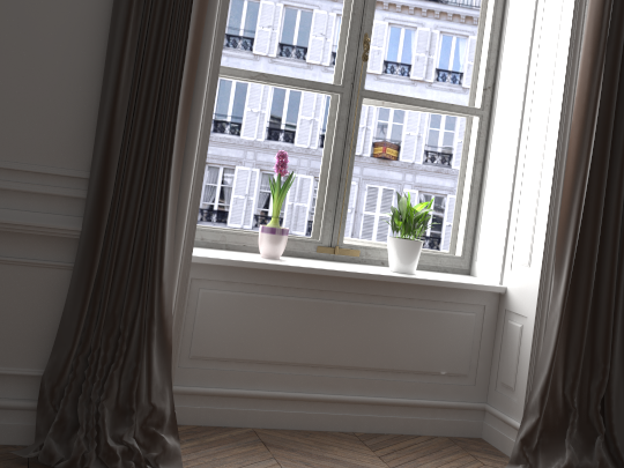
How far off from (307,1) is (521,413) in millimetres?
4141

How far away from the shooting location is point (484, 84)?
16.1 feet

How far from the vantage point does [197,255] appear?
168 inches

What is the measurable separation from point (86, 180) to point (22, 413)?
0.84 meters

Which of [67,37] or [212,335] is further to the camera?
[212,335]

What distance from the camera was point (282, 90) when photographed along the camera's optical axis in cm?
759

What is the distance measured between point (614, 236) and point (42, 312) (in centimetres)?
228

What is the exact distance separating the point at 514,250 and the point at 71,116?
80.0 inches

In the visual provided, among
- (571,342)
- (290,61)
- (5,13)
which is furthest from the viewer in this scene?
(290,61)

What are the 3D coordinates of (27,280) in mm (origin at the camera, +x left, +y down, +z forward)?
(1011, 157, 3801)

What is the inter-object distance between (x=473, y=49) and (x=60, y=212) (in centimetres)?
468

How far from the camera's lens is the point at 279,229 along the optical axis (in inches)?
177

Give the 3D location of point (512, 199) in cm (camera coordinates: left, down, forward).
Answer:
(-92, -16, 467)

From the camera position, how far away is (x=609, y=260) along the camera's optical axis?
4241 millimetres

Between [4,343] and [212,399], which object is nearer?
[4,343]

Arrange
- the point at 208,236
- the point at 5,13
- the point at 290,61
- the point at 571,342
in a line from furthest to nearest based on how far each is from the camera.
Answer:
the point at 290,61 → the point at 208,236 → the point at 571,342 → the point at 5,13

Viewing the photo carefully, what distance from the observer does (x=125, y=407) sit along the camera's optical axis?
3.77 m

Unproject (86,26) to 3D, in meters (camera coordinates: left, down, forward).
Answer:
(0.83, -0.76, 3.77)

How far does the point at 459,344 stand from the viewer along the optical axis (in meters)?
4.66

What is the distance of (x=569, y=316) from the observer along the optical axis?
168 inches

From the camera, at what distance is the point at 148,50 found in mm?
3742

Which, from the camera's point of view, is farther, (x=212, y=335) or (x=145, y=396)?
(x=212, y=335)

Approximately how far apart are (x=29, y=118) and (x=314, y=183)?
4.09 metres
